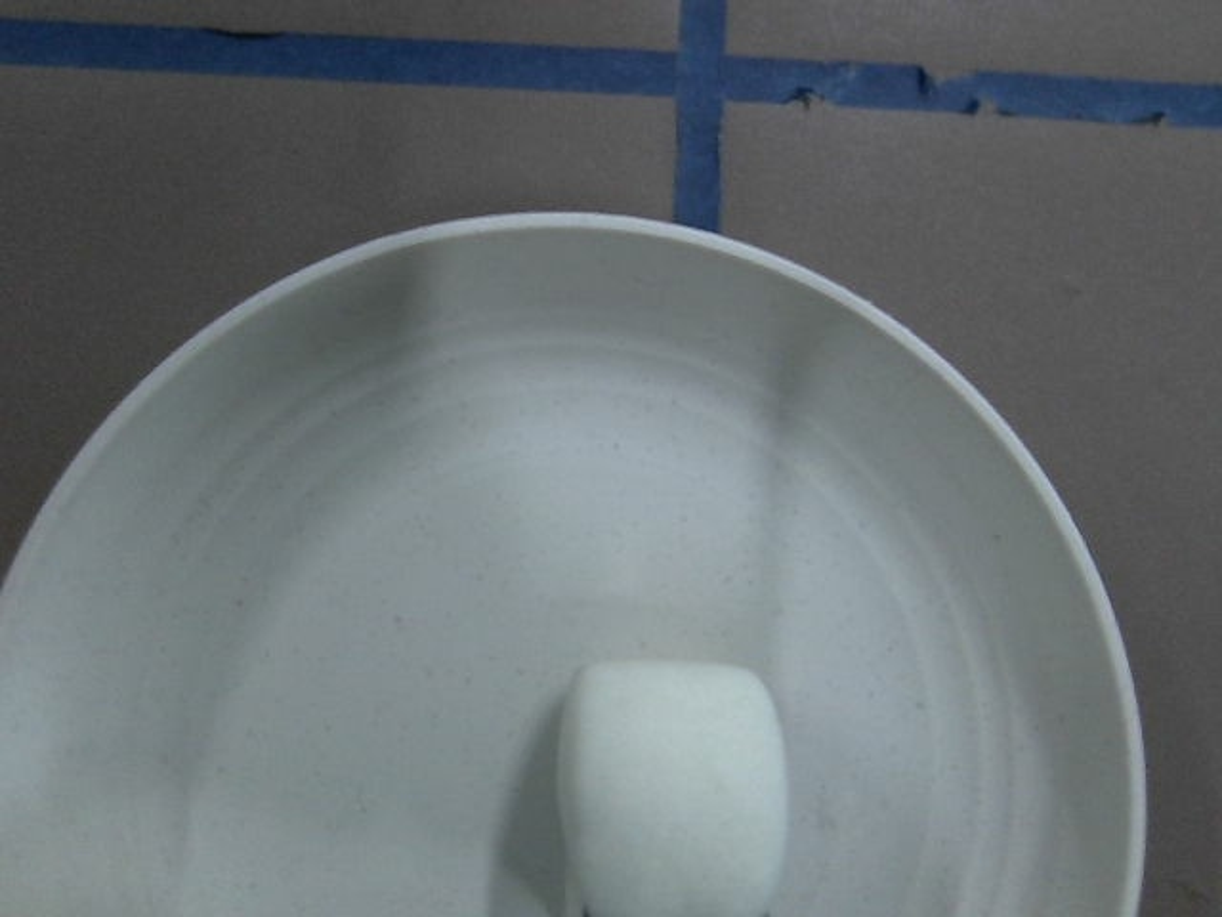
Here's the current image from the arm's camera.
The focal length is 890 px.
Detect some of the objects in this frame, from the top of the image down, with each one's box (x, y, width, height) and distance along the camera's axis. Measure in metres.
1. blue tape: [674, 0, 52, 231]; 0.187 m
2. blue tape: [0, 19, 676, 77]; 0.183 m
3. blue tape: [724, 57, 498, 71]; 0.188 m
4. white plate: [0, 214, 1144, 703]; 0.177 m

